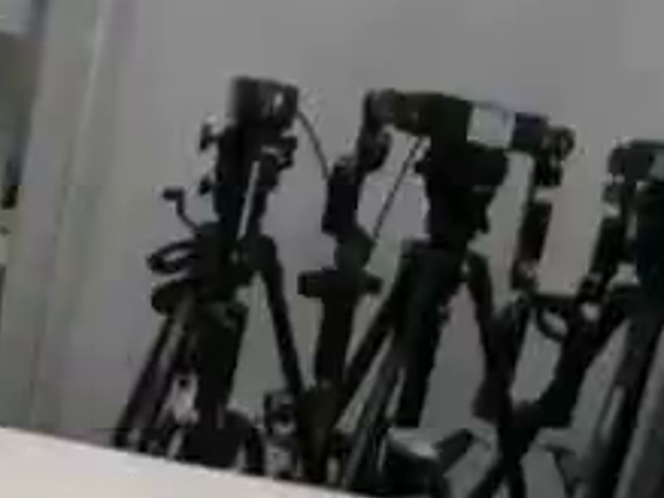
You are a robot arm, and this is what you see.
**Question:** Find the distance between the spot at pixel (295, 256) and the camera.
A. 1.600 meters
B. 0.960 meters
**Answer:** A

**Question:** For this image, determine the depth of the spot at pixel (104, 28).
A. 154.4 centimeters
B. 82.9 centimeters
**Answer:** A

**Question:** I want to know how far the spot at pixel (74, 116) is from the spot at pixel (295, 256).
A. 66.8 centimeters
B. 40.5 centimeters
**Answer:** B

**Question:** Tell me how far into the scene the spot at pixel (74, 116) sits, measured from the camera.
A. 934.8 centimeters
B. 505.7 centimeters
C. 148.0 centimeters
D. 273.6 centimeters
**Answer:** C

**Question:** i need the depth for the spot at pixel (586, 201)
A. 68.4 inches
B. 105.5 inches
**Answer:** A

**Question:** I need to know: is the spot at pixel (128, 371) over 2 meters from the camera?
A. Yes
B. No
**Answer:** B

